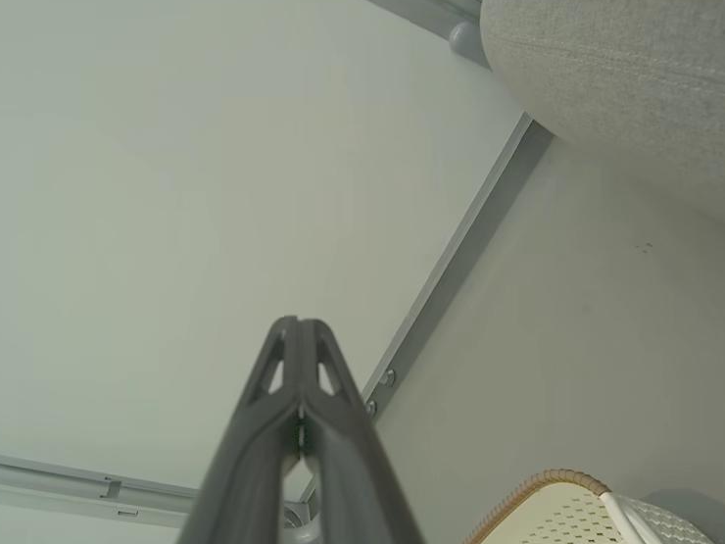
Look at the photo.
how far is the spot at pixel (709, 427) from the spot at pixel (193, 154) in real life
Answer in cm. 65.6 cm
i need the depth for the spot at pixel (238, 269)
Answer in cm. 75.6 cm
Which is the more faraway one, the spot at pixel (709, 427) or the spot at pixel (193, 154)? The spot at pixel (193, 154)
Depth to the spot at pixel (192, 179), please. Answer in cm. 67.1 cm
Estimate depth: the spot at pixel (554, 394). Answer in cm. 64.2 cm
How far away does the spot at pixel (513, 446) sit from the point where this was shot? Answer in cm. 67.1 cm
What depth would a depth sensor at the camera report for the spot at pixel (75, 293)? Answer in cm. 71.6 cm
